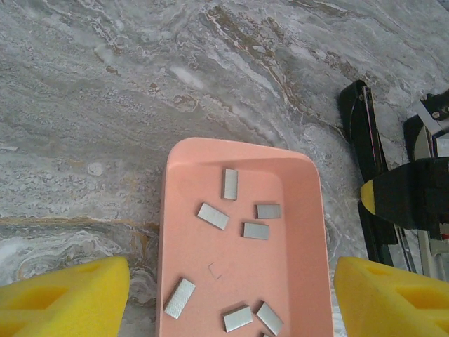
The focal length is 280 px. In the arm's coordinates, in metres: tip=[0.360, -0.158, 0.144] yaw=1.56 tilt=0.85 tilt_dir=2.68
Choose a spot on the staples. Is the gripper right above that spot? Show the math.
Staples: pixel (255, 231)
Going straight down, the gripper lands at: (164, 263)
Offset right in the picture ≈ 0.082 m
Offset up in the picture ≈ 0.024 m
Picture right, in the arm's axes = (cos(yaw), sin(yaw)) = (cos(1.56), sin(1.56)) = (0.011, 1.000)
Picture up, in the arm's axes = (-sin(yaw), cos(yaw)) = (-1.000, 0.011)
Move = offset right × picture right + offset up × picture up = 0.082 × (0.011, 1.000) + 0.024 × (-1.000, 0.011) = (-0.023, 0.082) m
New position = tip + move = (0.360, -0.158) + (-0.023, 0.082) = (0.337, -0.076) m
Distance to move = √((-0.023)² + 0.082²) = 0.085 m
Lined up (within 0.02 m)? 0.085 ≥ 0.02, so no
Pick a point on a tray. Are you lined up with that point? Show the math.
Tray: pixel (238, 151)
Going straight down, the gripper lands at: (164, 263)
Offset right in the picture ≈ 0.052 m
Offset up in the picture ≈ 0.084 m
Picture right, in the arm's axes = (cos(yaw), sin(yaw)) = (cos(1.56), sin(1.56)) = (0.011, 1.000)
Picture up, in the arm's axes = (-sin(yaw), cos(yaw)) = (-1.000, 0.011)
Move = offset right × picture right + offset up × picture up = 0.052 × (0.011, 1.000) + 0.084 × (-1.000, 0.011) = (-0.083, 0.053) m
New position = tip + move = (0.360, -0.158) + (-0.083, 0.053) = (0.277, -0.105) m
Distance to move = √((-0.083)² + 0.053²) = 0.098 m
Lined up (within 0.02 m)? 0.098 ≥ 0.02, so no
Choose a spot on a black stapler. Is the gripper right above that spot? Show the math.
Black stapler: pixel (360, 134)
Going straight down, the gripper lands at: (164, 263)
Offset right in the picture ≈ 0.218 m
Offset up in the picture ≈ 0.135 m
Picture right, in the arm's axes = (cos(yaw), sin(yaw)) = (cos(1.56), sin(1.56)) = (0.011, 1.000)
Picture up, in the arm's axes = (-sin(yaw), cos(yaw)) = (-1.000, 0.011)
Move = offset right × picture right + offset up × picture up = 0.218 × (0.011, 1.000) + 0.135 × (-1.000, 0.011) = (-0.133, 0.219) m
New position = tip + move = (0.360, -0.158) + (-0.133, 0.219) = (0.227, 0.061) m
Distance to move = √((-0.133)² + 0.219²) = 0.256 m
Lined up (within 0.02 m)? 0.256 ≥ 0.02, so no
